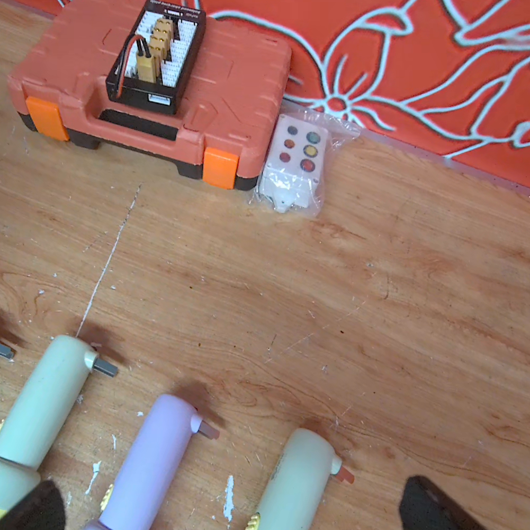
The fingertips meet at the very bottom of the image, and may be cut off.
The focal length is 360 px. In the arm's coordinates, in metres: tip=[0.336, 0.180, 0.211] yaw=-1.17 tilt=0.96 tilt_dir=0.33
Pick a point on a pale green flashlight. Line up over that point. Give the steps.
Pale green flashlight: at (284, 496)
Spot straight below the gripper: (209, 500)
Gap right in the picture: about 0.051 m
Gap up in the picture: about 0.002 m
Picture right, in the arm's axes = (cos(yaw), sin(yaw)) = (cos(-1.17), sin(-1.17)) = (0.390, -0.921)
Picture up, in the arm's axes = (-sin(yaw), cos(yaw)) = (0.921, 0.390)
Move = gap right * picture right + gap up * picture up = 0.051 * (0.390, -0.921) + 0.002 * (0.921, 0.390) = (0.022, -0.046) m
Goal = tip + move = (0.336, 0.180) + (0.022, -0.046) = (0.358, 0.134) m
Length of the move = sqrt(0.022^2 + (-0.046)^2) = 0.051 m
Already lined up (within 0.02 m)? 0.051 >= 0.02, so no
